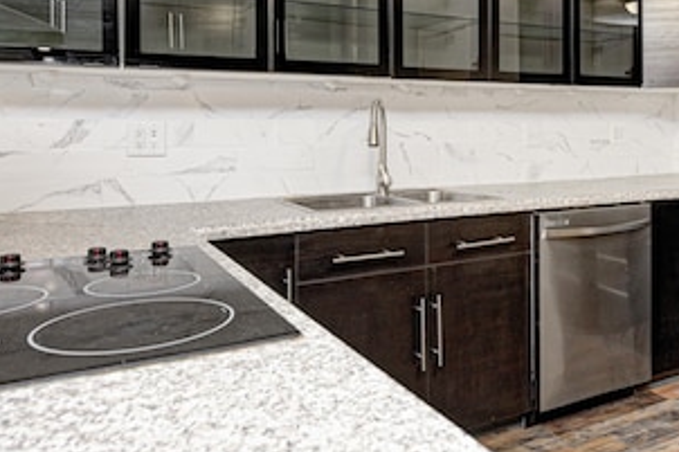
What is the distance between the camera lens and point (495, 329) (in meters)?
2.68

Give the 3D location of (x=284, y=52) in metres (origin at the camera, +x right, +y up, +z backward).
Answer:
(-0.20, 0.65, -2.55)

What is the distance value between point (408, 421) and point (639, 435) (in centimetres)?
228

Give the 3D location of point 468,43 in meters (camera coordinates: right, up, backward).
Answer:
(0.56, 0.79, -2.84)

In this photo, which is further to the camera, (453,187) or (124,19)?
(453,187)

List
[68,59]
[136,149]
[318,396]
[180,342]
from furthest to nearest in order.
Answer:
[136,149]
[68,59]
[180,342]
[318,396]

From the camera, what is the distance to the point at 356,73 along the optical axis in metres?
2.67

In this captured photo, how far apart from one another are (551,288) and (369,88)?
1.19m

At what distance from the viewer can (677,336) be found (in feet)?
10.1

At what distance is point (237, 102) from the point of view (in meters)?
2.88

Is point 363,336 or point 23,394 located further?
point 363,336

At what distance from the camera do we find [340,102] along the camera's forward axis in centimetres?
302

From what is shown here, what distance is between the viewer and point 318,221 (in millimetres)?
2353

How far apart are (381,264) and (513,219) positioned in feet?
1.95

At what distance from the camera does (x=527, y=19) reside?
9.67 ft

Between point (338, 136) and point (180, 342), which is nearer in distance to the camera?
point (180, 342)

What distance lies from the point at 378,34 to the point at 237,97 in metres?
0.64

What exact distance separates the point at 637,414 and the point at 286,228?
5.59ft

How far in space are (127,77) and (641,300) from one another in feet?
7.67

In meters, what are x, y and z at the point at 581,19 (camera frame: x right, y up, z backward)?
(1.16, 0.99, -3.06)

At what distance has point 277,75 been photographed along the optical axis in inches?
101

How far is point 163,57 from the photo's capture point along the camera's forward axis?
7.98ft

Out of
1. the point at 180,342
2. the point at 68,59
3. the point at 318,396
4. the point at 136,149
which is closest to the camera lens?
the point at 318,396
